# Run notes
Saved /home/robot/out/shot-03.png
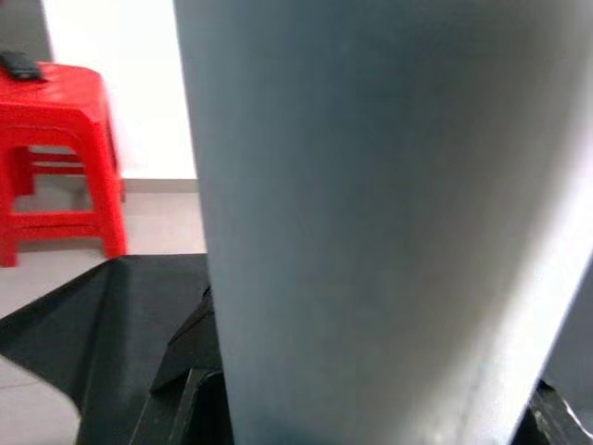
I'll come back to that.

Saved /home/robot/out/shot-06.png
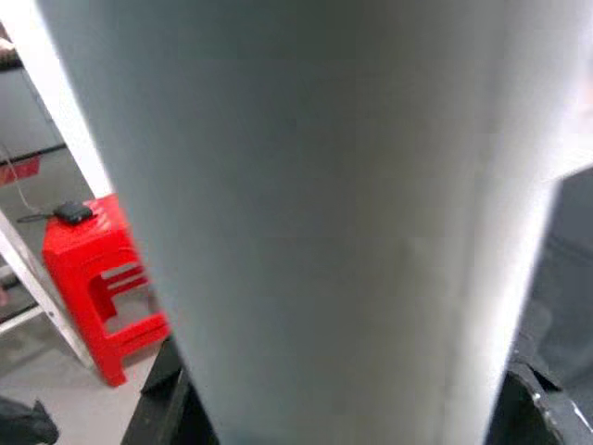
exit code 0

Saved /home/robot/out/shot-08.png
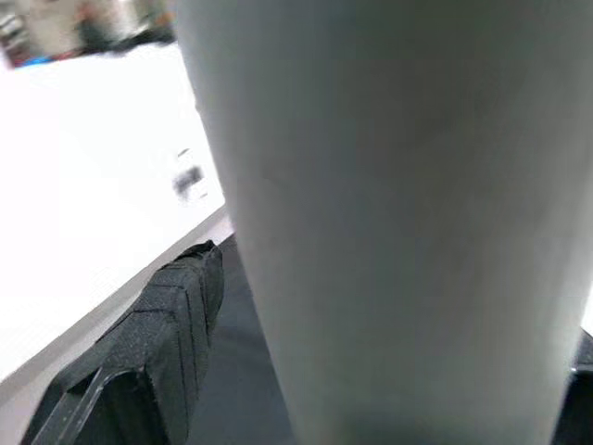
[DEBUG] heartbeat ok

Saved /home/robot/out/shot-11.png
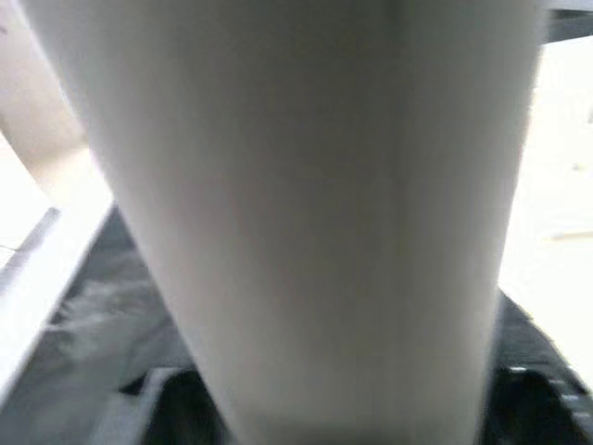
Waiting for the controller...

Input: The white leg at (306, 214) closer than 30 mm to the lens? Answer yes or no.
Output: No
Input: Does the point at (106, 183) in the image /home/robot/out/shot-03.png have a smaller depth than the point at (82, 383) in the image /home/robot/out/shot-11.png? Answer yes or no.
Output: No
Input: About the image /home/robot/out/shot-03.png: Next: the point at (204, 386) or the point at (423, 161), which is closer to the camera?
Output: The point at (423, 161)
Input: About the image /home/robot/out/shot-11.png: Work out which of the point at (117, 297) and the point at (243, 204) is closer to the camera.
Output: The point at (243, 204)
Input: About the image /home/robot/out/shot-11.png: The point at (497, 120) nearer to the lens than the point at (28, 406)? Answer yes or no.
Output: Yes
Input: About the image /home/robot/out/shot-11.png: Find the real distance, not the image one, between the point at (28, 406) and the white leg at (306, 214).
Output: 232 mm
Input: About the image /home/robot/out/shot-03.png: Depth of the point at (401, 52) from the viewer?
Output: 34 mm
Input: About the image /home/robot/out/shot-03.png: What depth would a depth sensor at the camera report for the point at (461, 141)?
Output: 37 mm
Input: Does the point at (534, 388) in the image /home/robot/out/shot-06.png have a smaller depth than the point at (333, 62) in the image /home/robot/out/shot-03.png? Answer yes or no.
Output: No
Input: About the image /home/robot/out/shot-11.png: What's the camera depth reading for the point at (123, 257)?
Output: 299 mm
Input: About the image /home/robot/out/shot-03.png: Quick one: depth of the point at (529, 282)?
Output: 46 mm
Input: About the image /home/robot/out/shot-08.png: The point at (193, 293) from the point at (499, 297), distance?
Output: 57 mm
